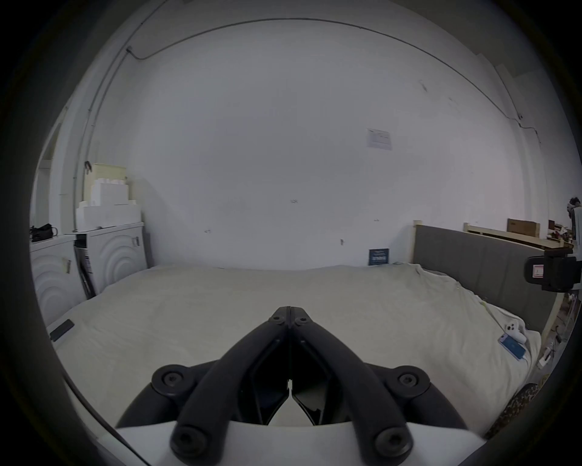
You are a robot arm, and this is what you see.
Input: From where the camera stands, is the spot at pixel (x=343, y=92) or the spot at pixel (x=361, y=310) closer? Reply in plain English.
Output: Looks like the spot at pixel (x=361, y=310).
Input: How far does the spot at pixel (x=364, y=180) lie from the point of view of this shot, in cm? Reply in plain English.
Output: Around 114.1 cm.
Input: Quick one: depth of the spot at pixel (x=420, y=124), in cm? Reply in plain English.
Output: I'd estimate 105.8 cm.
Input: What depth would a depth sensor at the camera report for the spot at pixel (x=211, y=202), in cm? Reply in plain English.
Output: It's roughly 115.6 cm from the lens.
Input: Is the gap between the camera and the spot at pixel (x=266, y=143) smaller than 200 cm? Answer yes or no.
Output: yes
